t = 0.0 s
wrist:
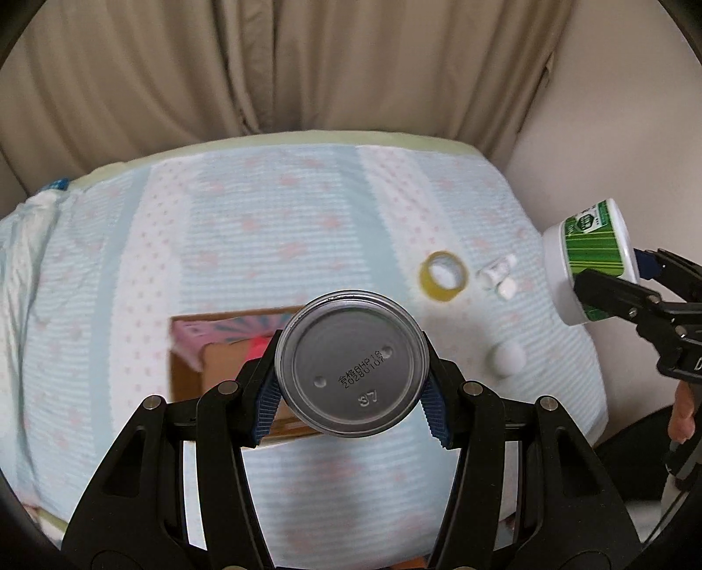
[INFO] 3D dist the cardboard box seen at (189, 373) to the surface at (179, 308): 134 millimeters
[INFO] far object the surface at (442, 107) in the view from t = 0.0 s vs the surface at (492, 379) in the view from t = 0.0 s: the surface at (442, 107) in the view from t = 0.0 s
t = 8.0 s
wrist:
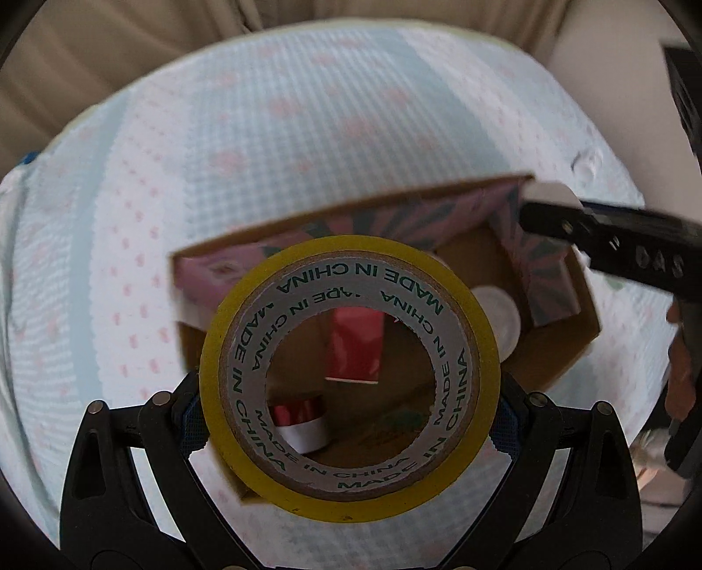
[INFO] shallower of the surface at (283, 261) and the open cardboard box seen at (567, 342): the surface at (283, 261)
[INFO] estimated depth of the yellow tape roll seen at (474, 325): 81 millimeters
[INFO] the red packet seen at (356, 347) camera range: 191 millimeters
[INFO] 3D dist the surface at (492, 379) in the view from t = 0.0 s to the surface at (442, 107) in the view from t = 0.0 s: 777 millimeters
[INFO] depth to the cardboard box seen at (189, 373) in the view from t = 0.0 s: 319 millimeters
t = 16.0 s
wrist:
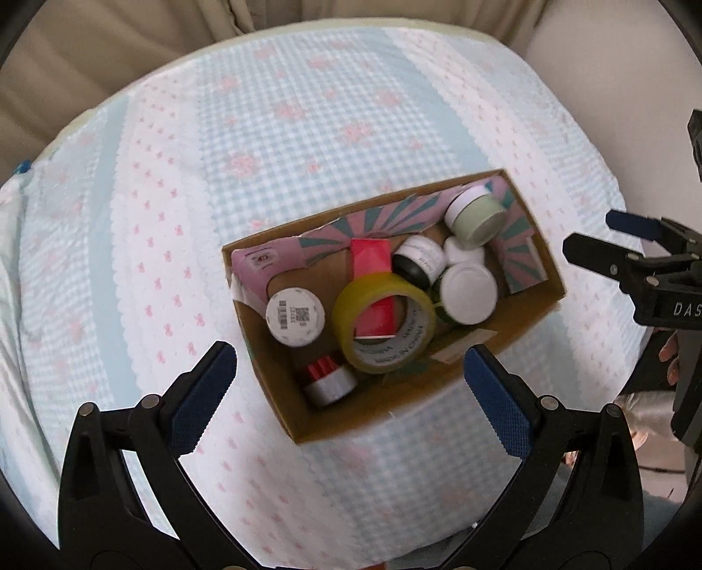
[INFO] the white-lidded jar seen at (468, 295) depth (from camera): 254 millimeters
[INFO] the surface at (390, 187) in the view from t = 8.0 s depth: 271 millimeters
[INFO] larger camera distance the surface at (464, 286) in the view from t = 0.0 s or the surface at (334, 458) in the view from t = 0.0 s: the surface at (464, 286) in the view from t = 0.0 s
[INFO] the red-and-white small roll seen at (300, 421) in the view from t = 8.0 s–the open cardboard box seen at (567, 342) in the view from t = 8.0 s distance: 224 millimeters
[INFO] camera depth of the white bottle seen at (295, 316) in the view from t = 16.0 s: 196 millimeters
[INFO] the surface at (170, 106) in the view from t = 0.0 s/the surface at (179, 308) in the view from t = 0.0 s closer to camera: the surface at (179, 308) in the view from t = 0.0 s
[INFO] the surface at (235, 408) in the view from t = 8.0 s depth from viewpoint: 71 millimeters
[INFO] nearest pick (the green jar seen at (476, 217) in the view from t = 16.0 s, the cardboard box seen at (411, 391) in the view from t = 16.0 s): the cardboard box
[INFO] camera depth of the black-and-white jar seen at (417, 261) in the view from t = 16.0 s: 260 millimeters
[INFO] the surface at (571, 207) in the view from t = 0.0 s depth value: 614 millimeters
